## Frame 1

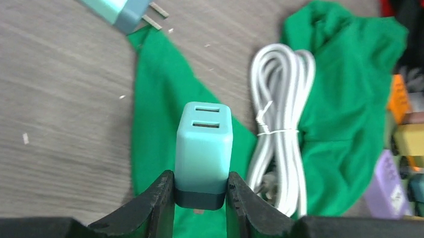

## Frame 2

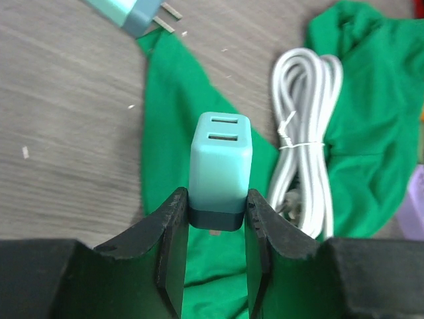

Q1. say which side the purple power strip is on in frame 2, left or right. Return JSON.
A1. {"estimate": "right"}

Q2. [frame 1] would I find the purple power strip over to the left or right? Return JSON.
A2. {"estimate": "right"}

